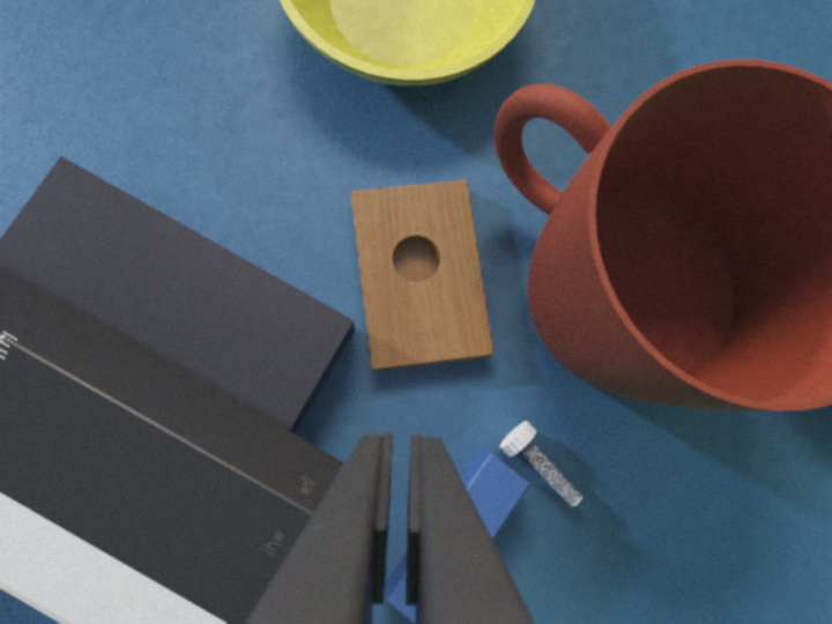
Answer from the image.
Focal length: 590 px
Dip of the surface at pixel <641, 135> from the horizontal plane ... 87 degrees
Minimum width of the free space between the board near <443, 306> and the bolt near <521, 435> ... 2.8 cm
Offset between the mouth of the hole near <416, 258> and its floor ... 0.9 cm
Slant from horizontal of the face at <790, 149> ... 88 degrees
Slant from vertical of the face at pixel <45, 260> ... 90 degrees
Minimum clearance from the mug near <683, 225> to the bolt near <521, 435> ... 2.6 cm
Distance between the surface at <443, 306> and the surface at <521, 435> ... 5.6 cm
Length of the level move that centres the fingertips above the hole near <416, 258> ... 7.1 cm
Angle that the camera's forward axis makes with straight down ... 10 degrees
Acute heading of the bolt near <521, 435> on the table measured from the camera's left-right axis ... 47 degrees
